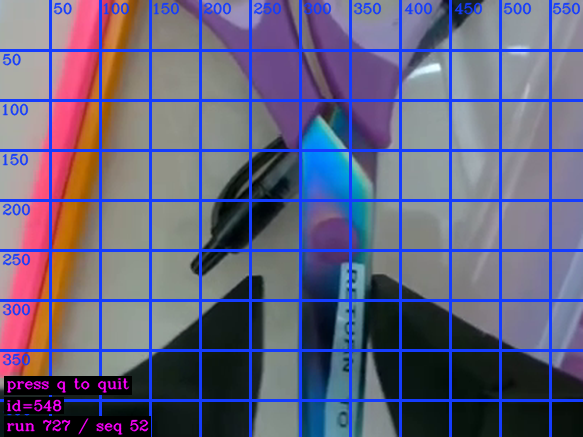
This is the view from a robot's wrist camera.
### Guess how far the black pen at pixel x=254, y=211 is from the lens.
That's 11.9 cm.

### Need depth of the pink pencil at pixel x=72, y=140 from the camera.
Depth: 12.4 cm.

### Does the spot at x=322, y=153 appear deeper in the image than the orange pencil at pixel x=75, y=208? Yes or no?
no

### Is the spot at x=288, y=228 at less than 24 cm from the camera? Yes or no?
yes

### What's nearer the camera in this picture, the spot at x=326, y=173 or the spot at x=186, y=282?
It's the spot at x=326, y=173.

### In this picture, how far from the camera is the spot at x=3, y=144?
13.0 cm from the camera.

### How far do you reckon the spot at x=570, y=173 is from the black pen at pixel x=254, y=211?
I get 7.9 cm.

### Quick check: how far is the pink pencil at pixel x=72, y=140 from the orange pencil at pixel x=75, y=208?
That's roughly 1.9 cm.

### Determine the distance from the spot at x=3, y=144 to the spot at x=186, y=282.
Close to 6.6 cm.

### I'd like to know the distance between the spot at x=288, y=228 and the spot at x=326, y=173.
Estimated: 3.4 cm.

